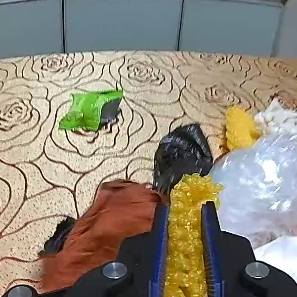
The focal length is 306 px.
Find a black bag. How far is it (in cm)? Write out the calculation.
Pixel: (181, 156)
Endpoints: (152, 171), (208, 142)
Span in the image = sqrt((208 - 152)^2 + (171 - 142)^2) = 63 px
Physical span: about 5.1 cm
Depth = focal length * physical span / span in the image = 306 * 5.1 / 63 = 24.8 cm
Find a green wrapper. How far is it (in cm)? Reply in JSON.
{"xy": [89, 109], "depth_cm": 30.0}
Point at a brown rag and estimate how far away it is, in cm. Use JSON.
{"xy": [103, 230], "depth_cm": 15.2}
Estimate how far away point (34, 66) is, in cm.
42.4
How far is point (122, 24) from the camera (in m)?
0.856
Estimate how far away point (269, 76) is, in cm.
48.2
